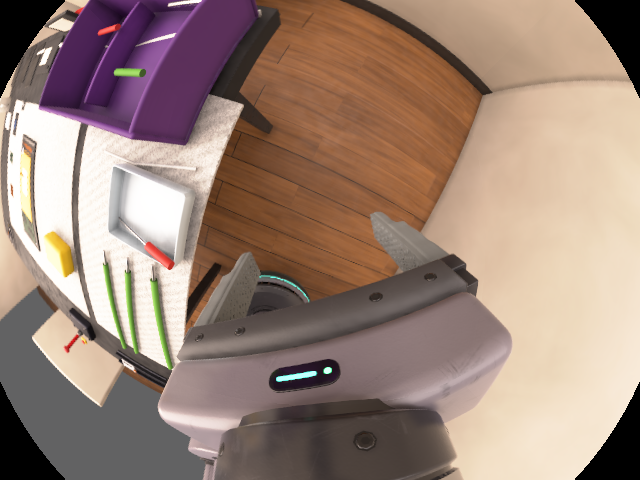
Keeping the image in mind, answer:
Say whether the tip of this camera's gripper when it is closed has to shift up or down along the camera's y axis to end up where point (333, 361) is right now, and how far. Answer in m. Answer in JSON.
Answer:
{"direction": "down", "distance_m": 0.026}

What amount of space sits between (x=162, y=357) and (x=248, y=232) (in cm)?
74.7

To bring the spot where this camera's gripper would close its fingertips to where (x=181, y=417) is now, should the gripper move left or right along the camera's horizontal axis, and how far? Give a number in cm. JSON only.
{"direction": "left", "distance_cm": 3.4}

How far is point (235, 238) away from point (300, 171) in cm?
48.9

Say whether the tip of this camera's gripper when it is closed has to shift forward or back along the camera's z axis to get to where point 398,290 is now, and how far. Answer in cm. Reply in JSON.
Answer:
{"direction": "back", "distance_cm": 12.0}

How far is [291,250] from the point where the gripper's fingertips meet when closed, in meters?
0.938

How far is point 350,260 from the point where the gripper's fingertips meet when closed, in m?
0.992

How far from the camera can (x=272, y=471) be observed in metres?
0.019

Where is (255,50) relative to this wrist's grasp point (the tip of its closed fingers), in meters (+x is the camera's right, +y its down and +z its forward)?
(-0.094, -0.300, 0.038)

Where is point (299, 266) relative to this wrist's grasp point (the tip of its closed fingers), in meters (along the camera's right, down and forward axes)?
(-0.106, 0.141, 0.963)

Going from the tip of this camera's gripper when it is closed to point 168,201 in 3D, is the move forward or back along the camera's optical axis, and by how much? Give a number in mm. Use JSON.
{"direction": "forward", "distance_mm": 85}

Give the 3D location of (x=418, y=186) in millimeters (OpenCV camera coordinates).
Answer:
(529, -287, 1023)

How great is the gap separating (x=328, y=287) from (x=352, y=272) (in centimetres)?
16.7

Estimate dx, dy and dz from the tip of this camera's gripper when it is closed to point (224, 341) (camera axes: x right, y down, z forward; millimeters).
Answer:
(-29, 33, -120)

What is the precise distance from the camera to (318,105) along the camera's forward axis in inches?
33.46

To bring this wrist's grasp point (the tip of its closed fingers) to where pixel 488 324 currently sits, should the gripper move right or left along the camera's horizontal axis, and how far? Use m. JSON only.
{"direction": "right", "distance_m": 0.049}

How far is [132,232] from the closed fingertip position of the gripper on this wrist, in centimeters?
32.9

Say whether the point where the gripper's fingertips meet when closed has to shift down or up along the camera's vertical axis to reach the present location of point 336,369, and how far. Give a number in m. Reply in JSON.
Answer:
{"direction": "down", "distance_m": 0.027}

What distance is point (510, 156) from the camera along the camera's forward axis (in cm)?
60.6

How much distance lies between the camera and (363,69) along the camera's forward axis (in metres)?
0.783
